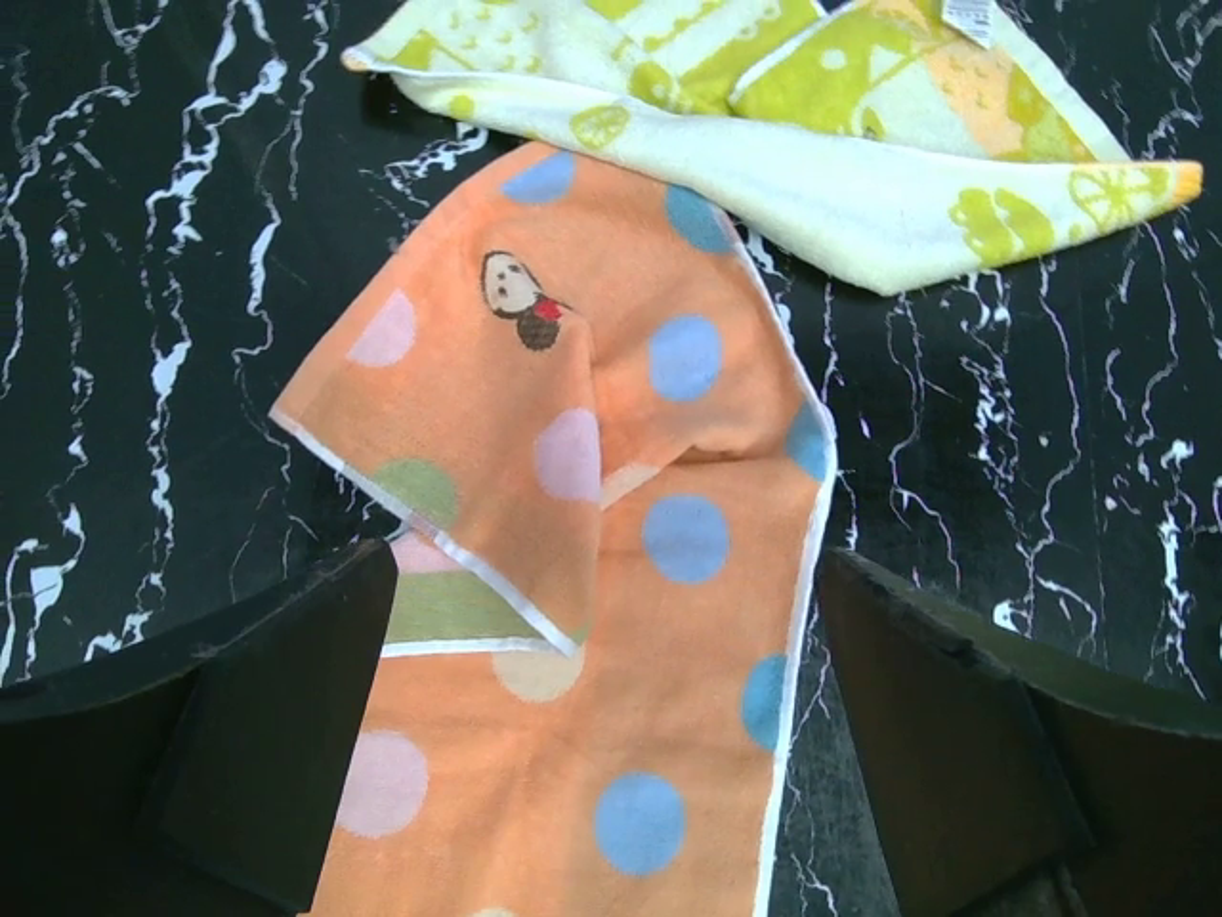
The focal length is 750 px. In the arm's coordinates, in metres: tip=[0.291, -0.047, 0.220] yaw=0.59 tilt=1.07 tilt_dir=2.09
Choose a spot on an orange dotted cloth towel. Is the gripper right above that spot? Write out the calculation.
Orange dotted cloth towel: at (562, 383)
Spot straight below the gripper: (558, 587)
Gap right in the image: about 0.001 m
Gap up in the image: about 0.093 m
Image right, in the arm's axes = (cos(yaw), sin(yaw)) = (cos(0.59), sin(0.59)) = (0.831, 0.556)
Image up, in the arm's axes = (-sin(yaw), cos(yaw)) = (-0.556, 0.831)
Move = gap right * image right + gap up * image up = 0.001 * (0.831, 0.556) + 0.093 * (-0.556, 0.831) = (-0.051, 0.078) m
Target = tip + move = (0.291, -0.047) + (-0.051, 0.078) = (0.240, 0.031) m
Length of the move = sqrt((-0.051)^2 + 0.078^2) = 0.093 m
Lined up (within 0.02 m)? 0.093 >= 0.02, so no
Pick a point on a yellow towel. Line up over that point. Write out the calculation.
Yellow towel: at (631, 85)
Spot straight below the gripper: (558, 587)
Gap right in the image: about 0.033 m
Gap up in the image: about 0.265 m
Image right, in the arm's axes = (cos(yaw), sin(yaw)) = (cos(0.59), sin(0.59)) = (0.831, 0.556)
Image up, in the arm's axes = (-sin(yaw), cos(yaw)) = (-0.556, 0.831)
Move = gap right * image right + gap up * image up = 0.033 * (0.831, 0.556) + 0.265 * (-0.556, 0.831) = (-0.120, 0.239) m
Target = tip + move = (0.291, -0.047) + (-0.120, 0.239) = (0.171, 0.192) m
Length of the move = sqrt((-0.120)^2 + 0.239^2) = 0.267 m
Lined up before the move (within 0.02 m)? 0.267 >= 0.02, so no
